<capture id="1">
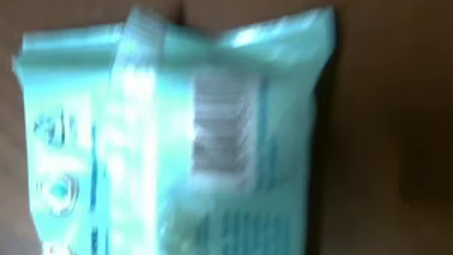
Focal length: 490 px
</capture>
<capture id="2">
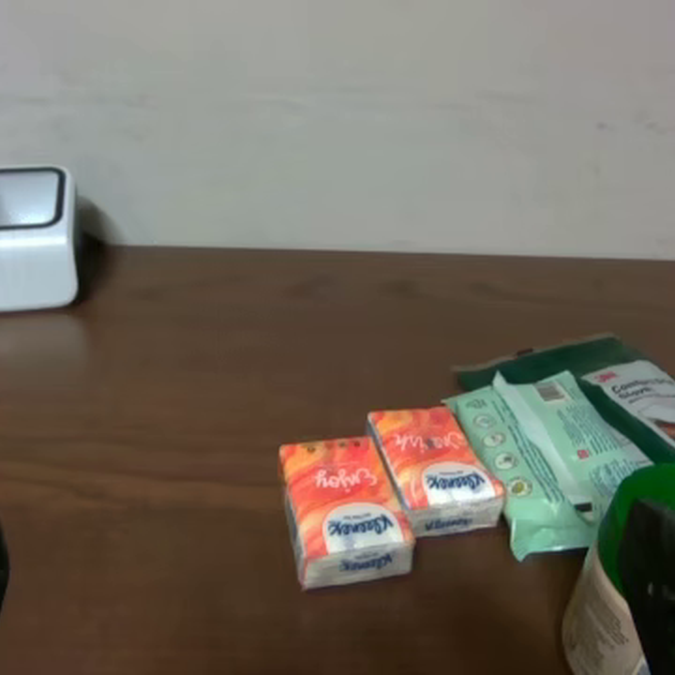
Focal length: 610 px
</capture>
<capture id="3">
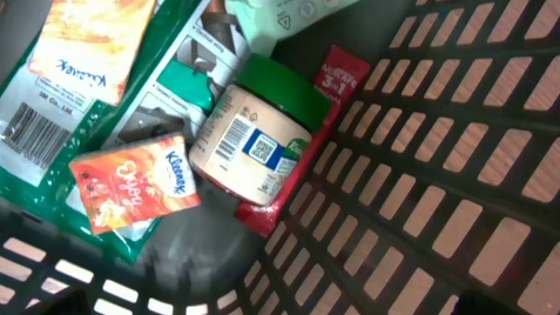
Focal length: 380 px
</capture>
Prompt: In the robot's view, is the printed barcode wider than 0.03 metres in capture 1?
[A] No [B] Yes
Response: [A] No

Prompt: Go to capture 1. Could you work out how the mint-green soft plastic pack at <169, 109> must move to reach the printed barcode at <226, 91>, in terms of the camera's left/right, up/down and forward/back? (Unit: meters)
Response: Right 0.014 metres, then up 0.004 metres, then back 0.002 metres.

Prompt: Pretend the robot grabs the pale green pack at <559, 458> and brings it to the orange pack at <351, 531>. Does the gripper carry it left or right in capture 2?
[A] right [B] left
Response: [B] left

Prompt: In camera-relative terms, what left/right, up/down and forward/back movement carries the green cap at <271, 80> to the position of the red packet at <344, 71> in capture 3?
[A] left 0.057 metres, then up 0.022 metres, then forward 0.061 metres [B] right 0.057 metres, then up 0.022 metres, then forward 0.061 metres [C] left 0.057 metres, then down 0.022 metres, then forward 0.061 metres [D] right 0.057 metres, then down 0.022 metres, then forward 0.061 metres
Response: [B] right 0.057 metres, then up 0.022 metres, then forward 0.061 metres

